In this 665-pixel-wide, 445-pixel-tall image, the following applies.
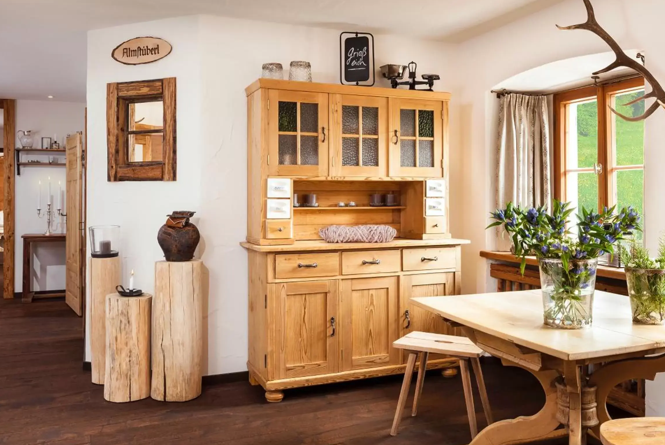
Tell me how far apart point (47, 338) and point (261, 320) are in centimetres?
278

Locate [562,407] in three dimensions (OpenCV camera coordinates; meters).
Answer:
(0.93, 0.75, 2.26)

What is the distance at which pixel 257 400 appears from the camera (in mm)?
3649

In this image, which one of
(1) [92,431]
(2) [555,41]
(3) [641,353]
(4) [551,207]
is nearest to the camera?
(3) [641,353]

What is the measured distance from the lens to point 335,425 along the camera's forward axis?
319 centimetres

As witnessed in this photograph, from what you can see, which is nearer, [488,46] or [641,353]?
[641,353]

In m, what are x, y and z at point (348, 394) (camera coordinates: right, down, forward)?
(0.11, 1.14, 3.73)

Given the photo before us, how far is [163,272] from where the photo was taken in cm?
366

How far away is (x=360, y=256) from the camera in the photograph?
3.84m

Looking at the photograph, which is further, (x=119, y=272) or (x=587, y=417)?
(x=119, y=272)

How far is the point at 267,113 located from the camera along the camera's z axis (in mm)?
3744

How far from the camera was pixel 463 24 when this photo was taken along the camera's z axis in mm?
4216

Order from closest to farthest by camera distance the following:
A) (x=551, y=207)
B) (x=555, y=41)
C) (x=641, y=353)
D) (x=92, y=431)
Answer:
(x=641, y=353) → (x=92, y=431) → (x=555, y=41) → (x=551, y=207)

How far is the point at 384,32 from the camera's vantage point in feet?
14.5

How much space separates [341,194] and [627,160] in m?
1.99

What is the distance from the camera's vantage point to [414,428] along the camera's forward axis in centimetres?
315

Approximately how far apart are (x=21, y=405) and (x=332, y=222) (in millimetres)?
2391

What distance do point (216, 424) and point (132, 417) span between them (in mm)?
543

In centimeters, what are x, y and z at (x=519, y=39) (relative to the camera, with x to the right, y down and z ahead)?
(133, -129, 407)

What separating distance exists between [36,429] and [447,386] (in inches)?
101

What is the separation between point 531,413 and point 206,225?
2462 millimetres

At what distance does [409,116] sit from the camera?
163 inches

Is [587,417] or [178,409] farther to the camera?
[178,409]
